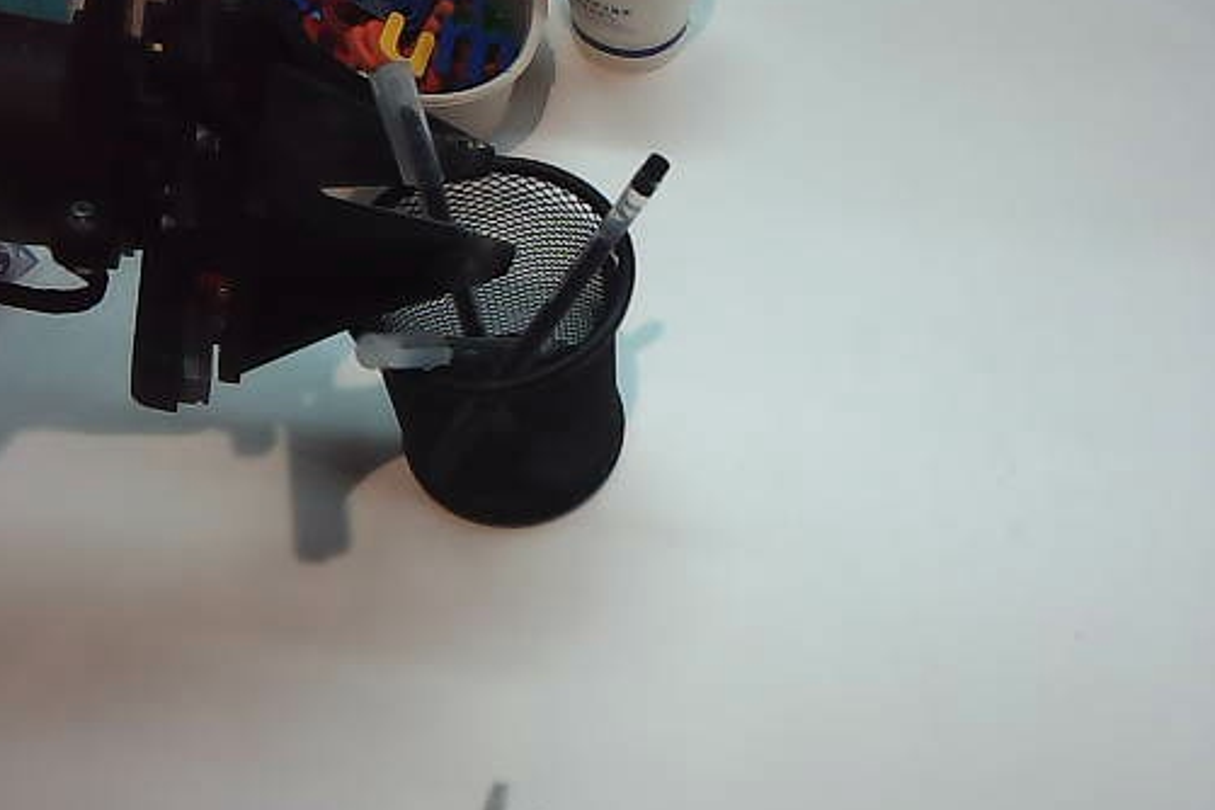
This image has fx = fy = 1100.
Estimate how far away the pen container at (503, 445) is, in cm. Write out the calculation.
True size ≈ 13.0 cm
Edge pixels: (494, 525), (521, 162)
Size in pixels = sqrt((521 - 494)^2 + (525 - 162)^2) = 364 px
Distance = focal length * true size / size in pixels = 1100 * 13.0 / 364 = 39.3 cm
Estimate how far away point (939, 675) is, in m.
0.378
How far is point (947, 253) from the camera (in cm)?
46.0
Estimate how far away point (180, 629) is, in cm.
38.3
